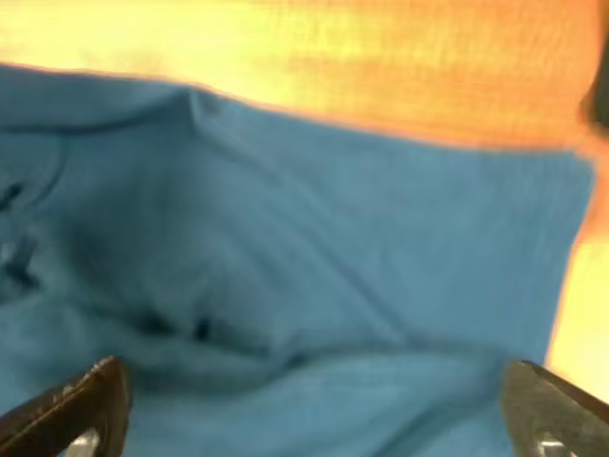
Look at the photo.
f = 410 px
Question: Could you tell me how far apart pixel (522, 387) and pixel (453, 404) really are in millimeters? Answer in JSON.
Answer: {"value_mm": 167}

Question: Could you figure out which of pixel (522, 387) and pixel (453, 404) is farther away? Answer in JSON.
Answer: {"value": "pixel (453, 404)"}

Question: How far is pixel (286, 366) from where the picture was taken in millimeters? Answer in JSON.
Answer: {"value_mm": 267}

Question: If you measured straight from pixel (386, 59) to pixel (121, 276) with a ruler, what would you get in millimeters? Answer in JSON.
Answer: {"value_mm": 256}

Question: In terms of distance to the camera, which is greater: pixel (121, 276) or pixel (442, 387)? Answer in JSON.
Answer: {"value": "pixel (121, 276)"}

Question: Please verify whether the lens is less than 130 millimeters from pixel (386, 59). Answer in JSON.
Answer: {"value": false}

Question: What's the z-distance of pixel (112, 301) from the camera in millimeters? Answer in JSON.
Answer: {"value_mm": 311}

